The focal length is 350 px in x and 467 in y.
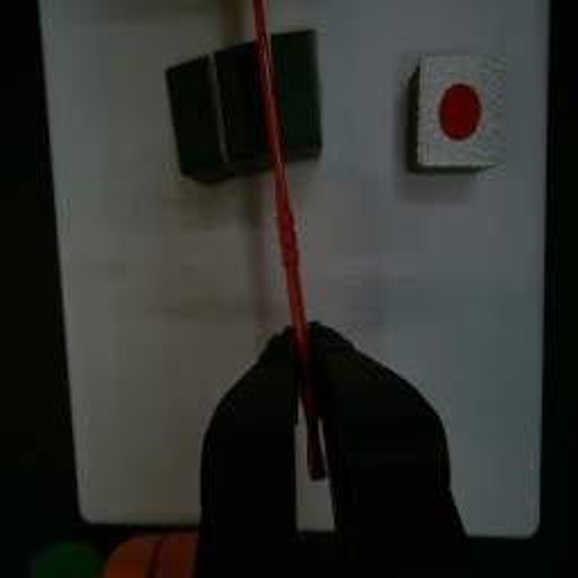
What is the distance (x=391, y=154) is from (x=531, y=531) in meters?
0.162

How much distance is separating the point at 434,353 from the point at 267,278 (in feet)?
0.295

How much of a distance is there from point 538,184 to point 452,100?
2.23 inches

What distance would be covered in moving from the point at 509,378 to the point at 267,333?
4.87 inches

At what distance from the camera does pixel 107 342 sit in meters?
0.195

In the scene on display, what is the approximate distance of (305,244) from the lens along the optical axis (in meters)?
0.180

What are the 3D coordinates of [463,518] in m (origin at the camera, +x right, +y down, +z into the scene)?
(0.091, 0.090, 0.184)

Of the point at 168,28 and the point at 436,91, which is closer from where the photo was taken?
the point at 436,91

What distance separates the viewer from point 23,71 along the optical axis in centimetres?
18.7

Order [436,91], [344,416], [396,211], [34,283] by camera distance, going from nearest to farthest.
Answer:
[344,416], [436,91], [396,211], [34,283]

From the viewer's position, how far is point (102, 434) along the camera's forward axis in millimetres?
199

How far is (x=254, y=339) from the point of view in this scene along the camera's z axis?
18.7 cm

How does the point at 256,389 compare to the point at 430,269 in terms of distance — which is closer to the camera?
the point at 256,389

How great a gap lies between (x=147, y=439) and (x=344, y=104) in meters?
0.170

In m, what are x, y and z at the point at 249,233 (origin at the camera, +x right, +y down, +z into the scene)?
(-0.022, -0.022, 0.183)

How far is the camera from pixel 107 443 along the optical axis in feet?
0.654

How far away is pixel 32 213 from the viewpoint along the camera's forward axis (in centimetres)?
19.3

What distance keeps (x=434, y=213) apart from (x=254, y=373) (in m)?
0.120

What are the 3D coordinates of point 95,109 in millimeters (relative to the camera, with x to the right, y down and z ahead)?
(-104, -72, 186)

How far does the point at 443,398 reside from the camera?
7.09 inches

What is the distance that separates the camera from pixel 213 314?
18.8 cm

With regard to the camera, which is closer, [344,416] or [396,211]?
[344,416]

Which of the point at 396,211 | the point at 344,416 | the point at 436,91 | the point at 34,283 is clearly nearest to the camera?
the point at 344,416
